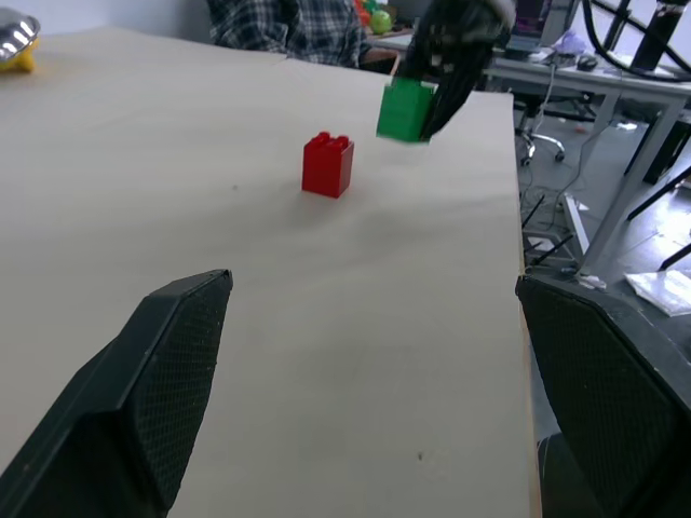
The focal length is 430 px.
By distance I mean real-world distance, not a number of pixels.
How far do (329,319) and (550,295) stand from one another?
0.140 m

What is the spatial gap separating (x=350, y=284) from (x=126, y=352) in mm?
184

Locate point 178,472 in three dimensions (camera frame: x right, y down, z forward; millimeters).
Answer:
(-28, 36, 71)

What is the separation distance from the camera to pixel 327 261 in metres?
0.262

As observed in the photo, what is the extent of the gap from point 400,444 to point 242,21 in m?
1.054

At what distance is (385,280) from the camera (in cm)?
25.1

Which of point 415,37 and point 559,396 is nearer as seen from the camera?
point 559,396

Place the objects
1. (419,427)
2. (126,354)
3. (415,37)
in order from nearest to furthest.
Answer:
(126,354) → (419,427) → (415,37)

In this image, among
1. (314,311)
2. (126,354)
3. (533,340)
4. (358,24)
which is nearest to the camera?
(126,354)

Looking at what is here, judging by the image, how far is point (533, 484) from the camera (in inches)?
6.07

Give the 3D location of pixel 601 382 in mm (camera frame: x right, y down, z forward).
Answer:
(43, 20, 70)

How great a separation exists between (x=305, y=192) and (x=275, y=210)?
3.7cm

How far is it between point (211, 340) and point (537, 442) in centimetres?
14.5

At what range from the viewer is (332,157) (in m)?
0.324

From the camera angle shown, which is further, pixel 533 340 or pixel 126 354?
pixel 533 340

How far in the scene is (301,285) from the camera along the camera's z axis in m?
0.240

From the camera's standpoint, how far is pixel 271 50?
3.160 feet

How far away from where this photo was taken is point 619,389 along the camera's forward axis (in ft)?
0.218

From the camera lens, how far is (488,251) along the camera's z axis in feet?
0.947

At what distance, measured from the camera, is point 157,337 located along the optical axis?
66 millimetres

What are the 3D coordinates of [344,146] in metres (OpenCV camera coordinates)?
(-0.001, -0.088, 0.326)

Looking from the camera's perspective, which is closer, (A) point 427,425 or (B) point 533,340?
(B) point 533,340

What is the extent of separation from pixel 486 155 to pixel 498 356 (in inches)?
11.64
